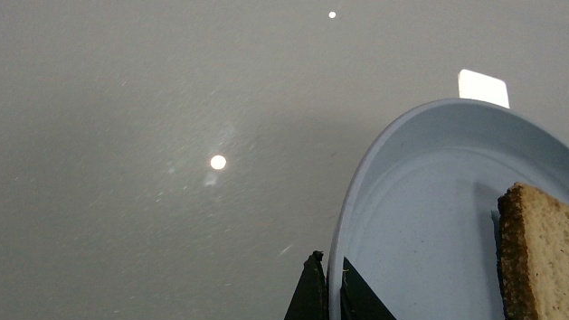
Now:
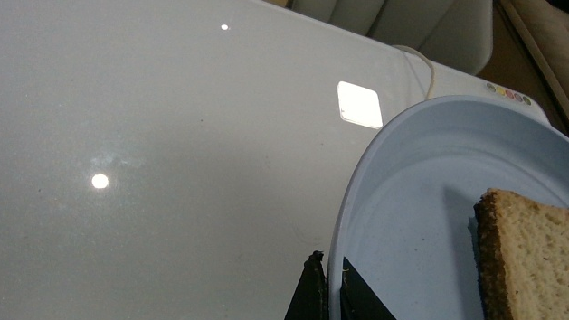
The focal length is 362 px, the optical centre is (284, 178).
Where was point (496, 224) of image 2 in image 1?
moved
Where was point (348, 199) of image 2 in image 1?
moved
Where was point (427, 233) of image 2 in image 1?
moved
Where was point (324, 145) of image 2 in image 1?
out of view
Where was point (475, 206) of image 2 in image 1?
moved
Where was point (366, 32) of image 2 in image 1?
out of view
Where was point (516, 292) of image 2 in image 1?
moved
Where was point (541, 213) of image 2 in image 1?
moved
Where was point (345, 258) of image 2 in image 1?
on the gripper
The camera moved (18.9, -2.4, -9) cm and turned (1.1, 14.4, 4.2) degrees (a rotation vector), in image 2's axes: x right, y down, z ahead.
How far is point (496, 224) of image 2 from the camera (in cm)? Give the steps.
In image 1: it moved, so can't triangulate
Depth by eye ≈ 13.8 cm
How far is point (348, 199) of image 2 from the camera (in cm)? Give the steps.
In image 1: it moved, so can't triangulate
Depth by eye ≈ 9.5 cm
